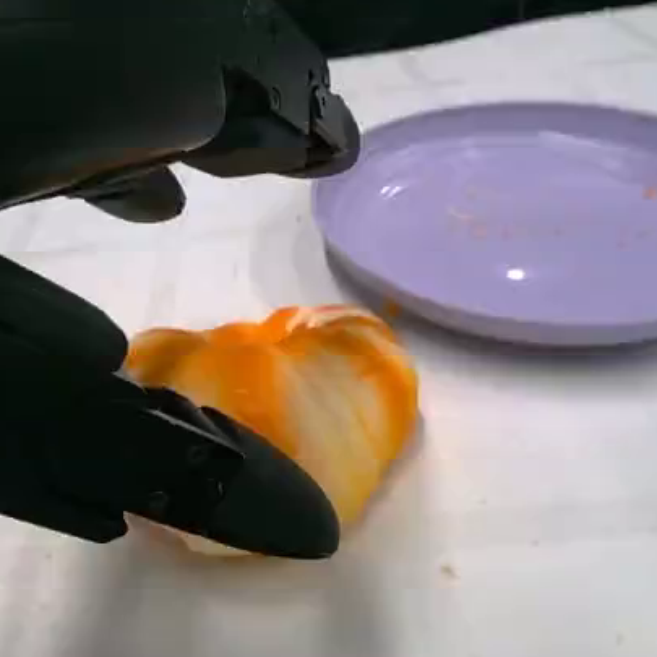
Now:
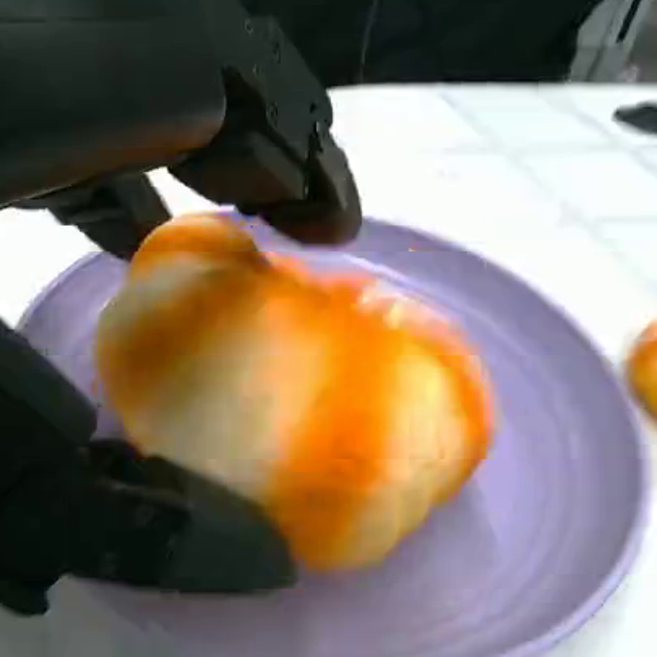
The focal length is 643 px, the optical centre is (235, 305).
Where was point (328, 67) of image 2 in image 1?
[485, 19]
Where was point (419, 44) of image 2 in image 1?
out of view
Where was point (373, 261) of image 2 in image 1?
[561, 138]
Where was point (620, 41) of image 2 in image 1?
out of view
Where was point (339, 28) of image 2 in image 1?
out of view
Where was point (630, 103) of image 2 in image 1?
out of view
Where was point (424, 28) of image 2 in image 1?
out of view
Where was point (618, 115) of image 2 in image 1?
out of view
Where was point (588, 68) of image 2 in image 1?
out of view
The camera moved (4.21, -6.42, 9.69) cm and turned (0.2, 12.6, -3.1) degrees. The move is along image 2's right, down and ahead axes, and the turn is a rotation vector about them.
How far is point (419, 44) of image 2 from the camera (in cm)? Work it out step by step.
Same point in image 1: out of view, so can't triangulate
Depth ≈ 77.0 cm
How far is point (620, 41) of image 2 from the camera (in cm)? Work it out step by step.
Same point in image 1: out of view, so can't triangulate
Depth ≈ 79.1 cm
